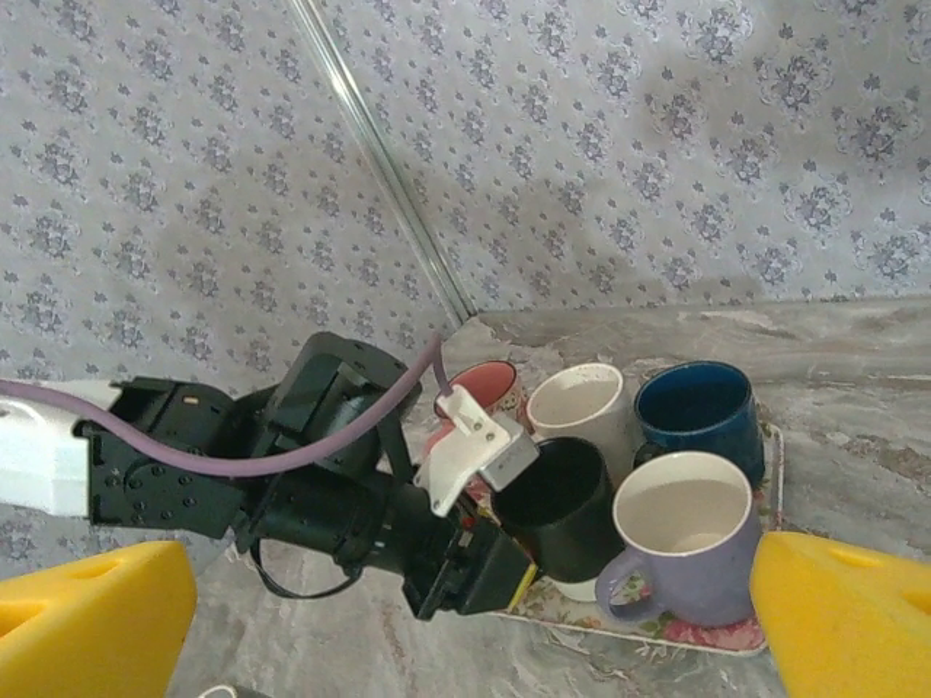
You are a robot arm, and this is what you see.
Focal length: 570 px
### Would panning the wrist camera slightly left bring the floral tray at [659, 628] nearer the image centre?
no

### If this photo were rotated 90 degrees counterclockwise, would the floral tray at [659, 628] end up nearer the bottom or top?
top

